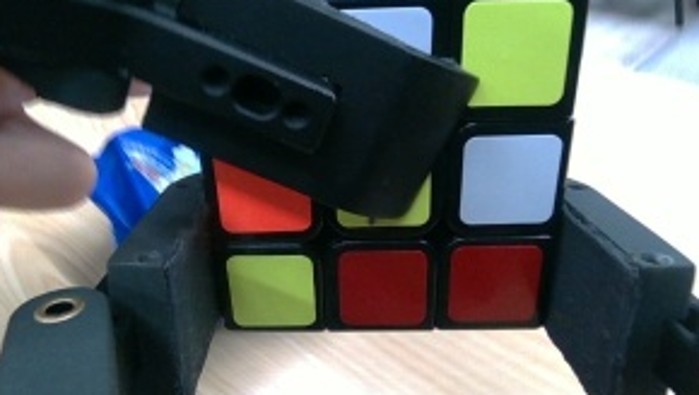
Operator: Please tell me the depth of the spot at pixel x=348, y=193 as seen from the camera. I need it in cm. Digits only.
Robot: 6.5
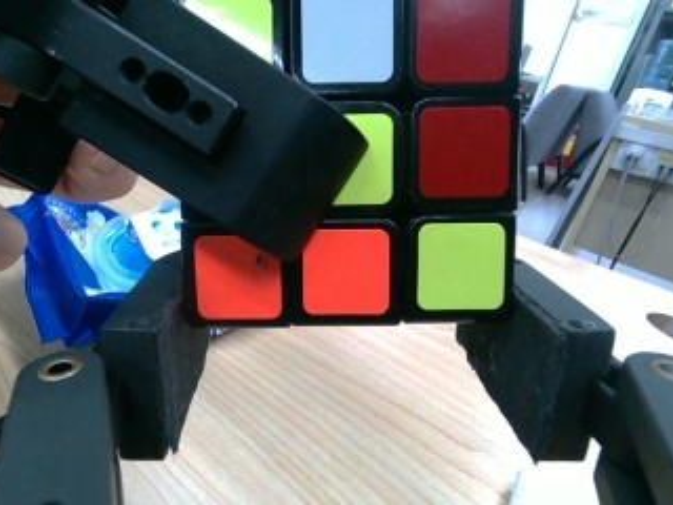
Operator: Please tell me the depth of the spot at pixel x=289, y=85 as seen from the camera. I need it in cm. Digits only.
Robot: 6.1
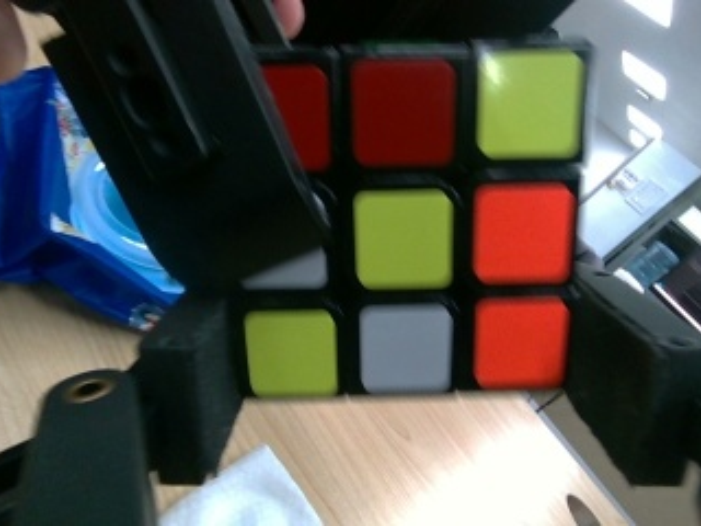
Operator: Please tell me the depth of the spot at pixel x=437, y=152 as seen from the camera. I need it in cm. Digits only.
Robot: 7.6
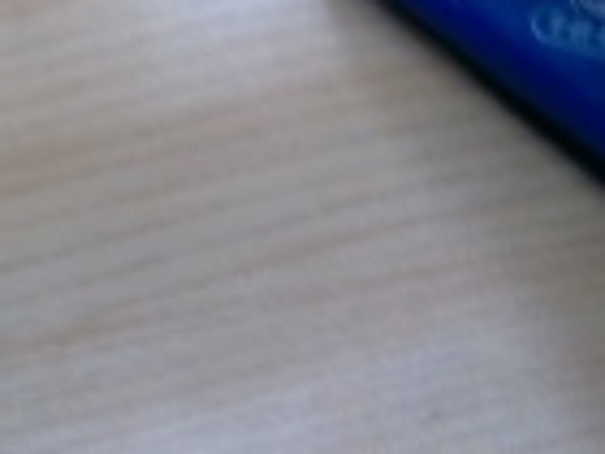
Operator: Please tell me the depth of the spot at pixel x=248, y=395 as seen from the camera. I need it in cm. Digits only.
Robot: 11.3
